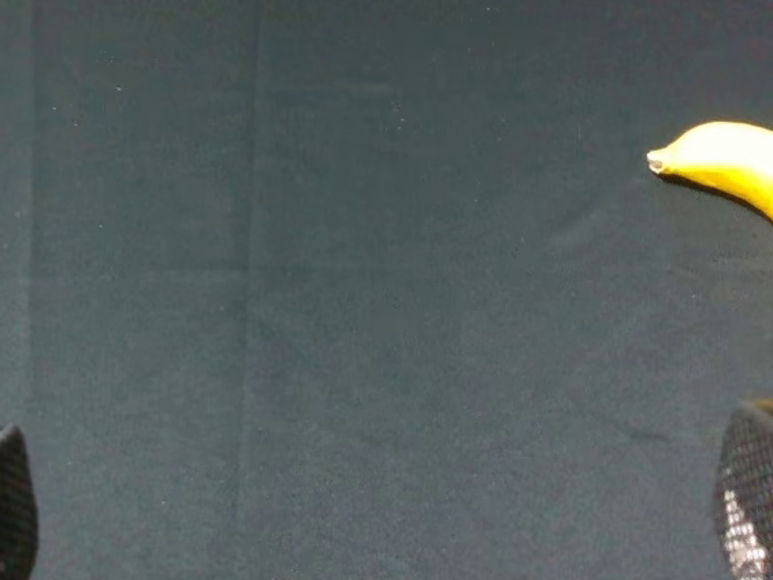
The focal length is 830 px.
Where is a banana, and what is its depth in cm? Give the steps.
Position in the image: (725, 156)
Endpoints: (709, 187), (735, 122)
Apparent size = √((735 − 709)² + (187 − 122)²) = 70 px
Physical size ≈ 3.5 cm
Depth = focal length × physical size ÷ apparent size = 830 × 3.5 ÷ 70 = 41.5 cm
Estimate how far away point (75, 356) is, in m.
0.380
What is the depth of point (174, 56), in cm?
48.2
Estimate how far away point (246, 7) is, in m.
0.504
